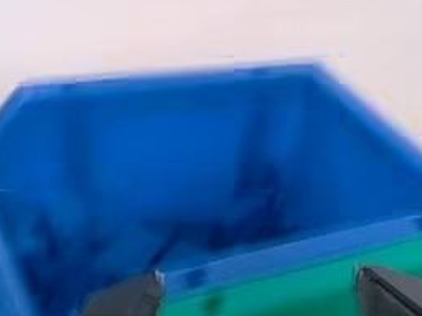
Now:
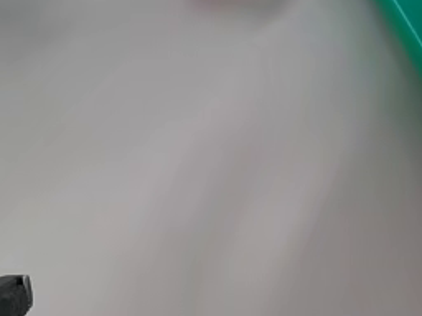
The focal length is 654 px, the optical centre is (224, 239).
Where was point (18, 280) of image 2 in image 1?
on the gripper
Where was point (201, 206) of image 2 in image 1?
out of view
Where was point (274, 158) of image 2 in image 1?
out of view
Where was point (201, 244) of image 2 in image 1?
out of view
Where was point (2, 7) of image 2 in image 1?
out of view
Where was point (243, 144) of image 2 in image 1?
out of view
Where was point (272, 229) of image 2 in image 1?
out of view
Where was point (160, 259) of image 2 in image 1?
out of view
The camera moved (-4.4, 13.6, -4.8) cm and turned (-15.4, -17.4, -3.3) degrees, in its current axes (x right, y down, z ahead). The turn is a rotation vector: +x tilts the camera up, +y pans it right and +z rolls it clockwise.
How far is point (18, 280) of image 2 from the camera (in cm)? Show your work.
Same point in image 1: it moves with the camera, so can't triangulate
Estimated depth ≈ 9.9 cm
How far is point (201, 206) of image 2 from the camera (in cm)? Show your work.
Same point in image 1: out of view, so can't triangulate
Estimated depth ≈ 21.9 cm
